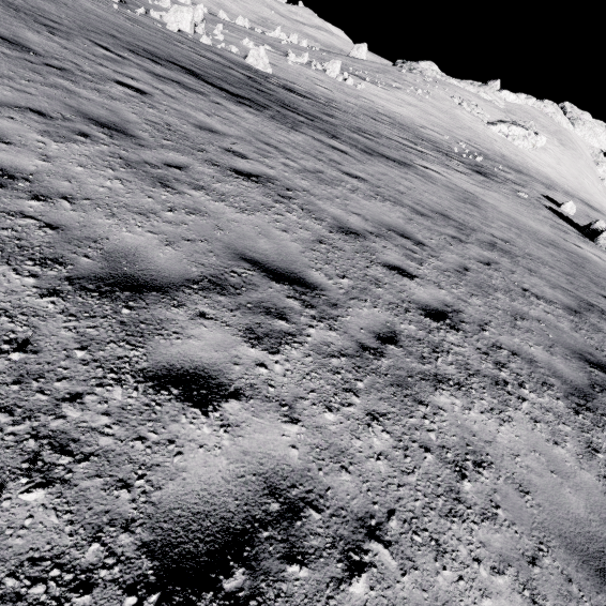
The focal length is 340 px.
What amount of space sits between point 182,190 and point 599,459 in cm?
596

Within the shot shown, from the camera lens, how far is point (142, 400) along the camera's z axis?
2.24m

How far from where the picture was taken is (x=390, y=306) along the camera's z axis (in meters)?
4.57

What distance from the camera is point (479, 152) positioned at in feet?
110

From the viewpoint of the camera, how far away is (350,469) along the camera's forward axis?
8.18ft

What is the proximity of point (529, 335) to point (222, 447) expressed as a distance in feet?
18.0

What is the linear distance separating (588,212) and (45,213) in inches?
1622

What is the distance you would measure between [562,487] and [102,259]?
4.70 metres

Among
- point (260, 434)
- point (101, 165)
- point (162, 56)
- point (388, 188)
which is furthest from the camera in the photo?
point (162, 56)

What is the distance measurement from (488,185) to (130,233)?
76.2 feet

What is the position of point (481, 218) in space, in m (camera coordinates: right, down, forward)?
(6.47, -3.08, 12.55)

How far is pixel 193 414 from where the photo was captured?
7.59ft

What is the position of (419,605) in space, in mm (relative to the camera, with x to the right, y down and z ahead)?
(659, 1723, 2024)

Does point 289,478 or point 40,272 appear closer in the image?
point 289,478

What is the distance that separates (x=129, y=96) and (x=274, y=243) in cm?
538

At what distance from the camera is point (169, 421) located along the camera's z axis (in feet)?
7.27

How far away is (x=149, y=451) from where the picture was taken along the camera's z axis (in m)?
2.03

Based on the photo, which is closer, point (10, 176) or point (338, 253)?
point (10, 176)

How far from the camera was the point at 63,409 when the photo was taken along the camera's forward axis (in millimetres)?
2008

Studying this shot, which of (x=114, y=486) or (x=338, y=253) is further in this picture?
(x=338, y=253)

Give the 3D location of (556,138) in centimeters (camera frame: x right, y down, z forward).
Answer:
(5010, -3268, 6820)

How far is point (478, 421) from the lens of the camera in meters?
3.48

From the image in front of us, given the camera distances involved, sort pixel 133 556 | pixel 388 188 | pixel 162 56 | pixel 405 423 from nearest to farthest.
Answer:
pixel 133 556
pixel 405 423
pixel 388 188
pixel 162 56
